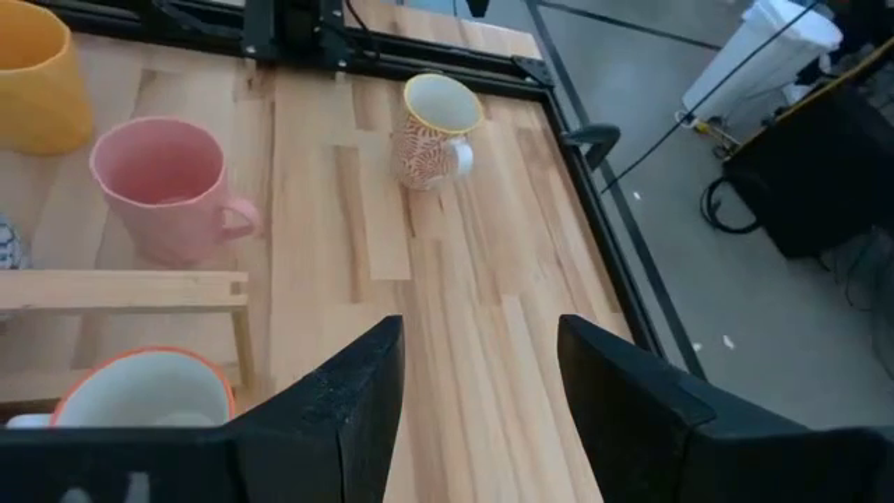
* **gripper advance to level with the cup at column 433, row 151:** 37.4 centimetres
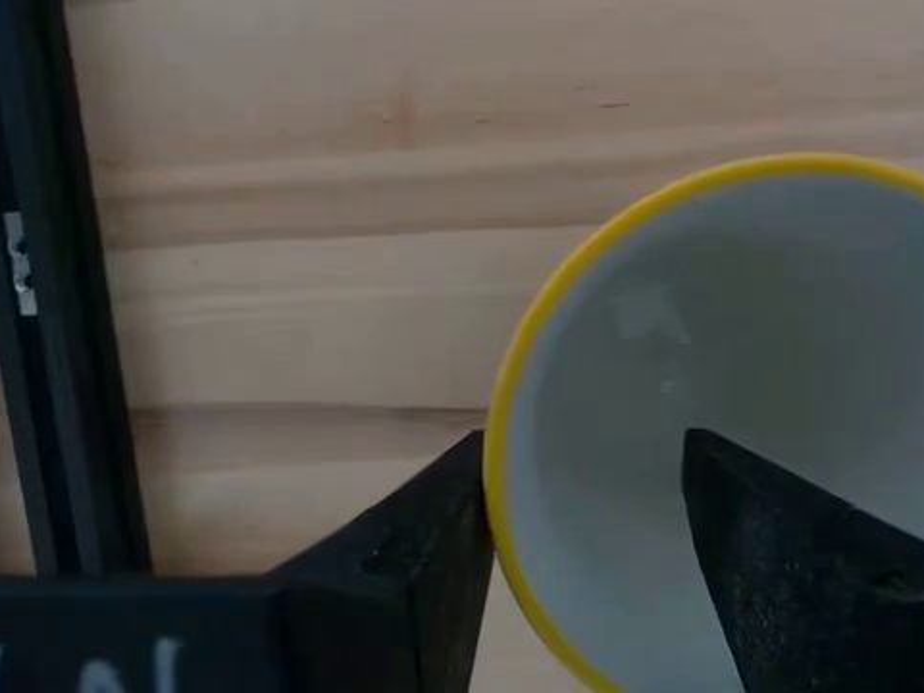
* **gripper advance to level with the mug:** 1.9 centimetres
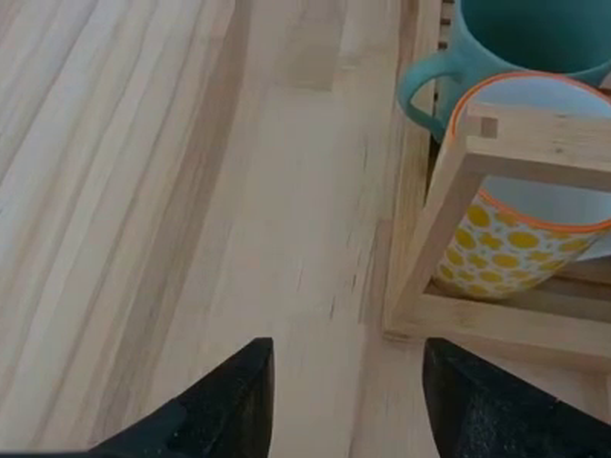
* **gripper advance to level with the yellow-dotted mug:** 9.4 centimetres
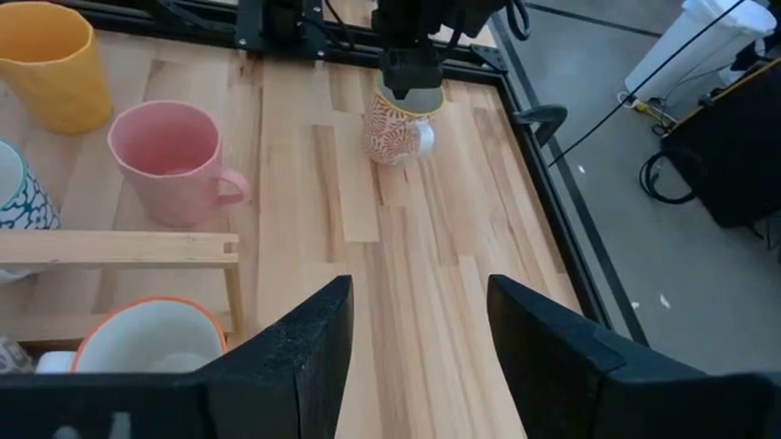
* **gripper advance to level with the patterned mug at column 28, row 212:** 17.9 centimetres
